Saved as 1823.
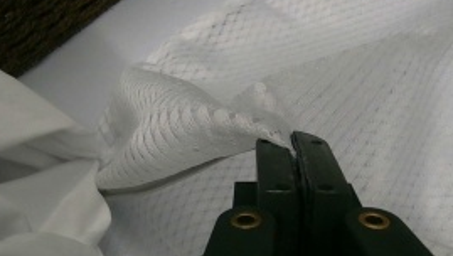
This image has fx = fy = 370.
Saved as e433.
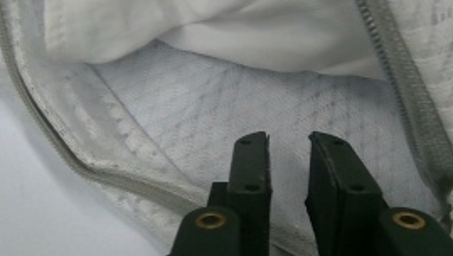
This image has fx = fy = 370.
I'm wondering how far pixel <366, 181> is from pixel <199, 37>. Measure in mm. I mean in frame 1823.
Close to 144 millimetres.
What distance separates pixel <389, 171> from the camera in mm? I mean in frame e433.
Roughly 110 millimetres from the viewpoint.
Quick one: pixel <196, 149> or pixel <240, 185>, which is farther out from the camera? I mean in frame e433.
I think pixel <196, 149>.
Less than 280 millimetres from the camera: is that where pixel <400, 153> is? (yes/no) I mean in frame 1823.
Yes
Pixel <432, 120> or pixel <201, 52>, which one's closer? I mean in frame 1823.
Closer: pixel <432, 120>
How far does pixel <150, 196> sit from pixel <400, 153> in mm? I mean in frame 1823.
Roughly 137 millimetres in a straight line.
